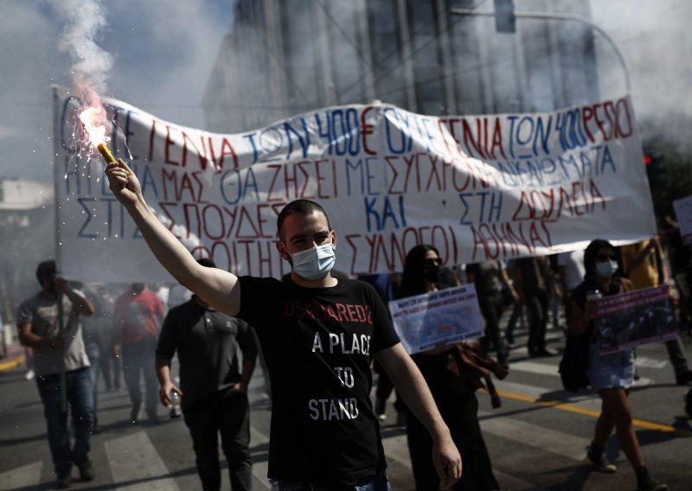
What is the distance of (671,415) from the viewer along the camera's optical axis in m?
5.54

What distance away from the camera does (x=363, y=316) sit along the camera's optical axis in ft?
7.56

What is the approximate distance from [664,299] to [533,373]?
3769mm

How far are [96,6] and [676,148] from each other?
758 inches

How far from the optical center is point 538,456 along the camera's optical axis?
4820mm

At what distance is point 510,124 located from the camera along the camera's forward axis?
548 centimetres

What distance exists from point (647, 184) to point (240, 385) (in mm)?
3482

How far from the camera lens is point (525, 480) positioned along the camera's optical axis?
4.37 m

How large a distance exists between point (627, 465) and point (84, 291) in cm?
401

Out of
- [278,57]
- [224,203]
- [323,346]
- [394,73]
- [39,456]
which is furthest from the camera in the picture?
[394,73]

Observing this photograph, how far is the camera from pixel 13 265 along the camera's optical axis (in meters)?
9.30

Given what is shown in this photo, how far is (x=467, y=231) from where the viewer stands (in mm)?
5133

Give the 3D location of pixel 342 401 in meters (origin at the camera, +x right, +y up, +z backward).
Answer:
(-0.01, -0.47, -2.19)

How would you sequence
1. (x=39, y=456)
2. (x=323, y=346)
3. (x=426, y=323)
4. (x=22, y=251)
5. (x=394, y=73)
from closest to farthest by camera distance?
(x=323, y=346), (x=426, y=323), (x=39, y=456), (x=22, y=251), (x=394, y=73)

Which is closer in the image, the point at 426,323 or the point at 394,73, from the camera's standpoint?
the point at 426,323

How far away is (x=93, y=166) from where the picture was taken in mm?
3859

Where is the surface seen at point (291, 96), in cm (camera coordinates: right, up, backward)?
(-152, 421, -2041)

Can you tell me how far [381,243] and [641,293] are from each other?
1.68 m

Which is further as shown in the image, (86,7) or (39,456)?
(39,456)

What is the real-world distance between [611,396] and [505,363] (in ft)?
15.7

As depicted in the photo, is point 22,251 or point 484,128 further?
point 22,251

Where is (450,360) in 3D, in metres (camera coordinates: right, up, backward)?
(0.55, -0.61, -3.81)

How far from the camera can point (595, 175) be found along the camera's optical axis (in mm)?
5566
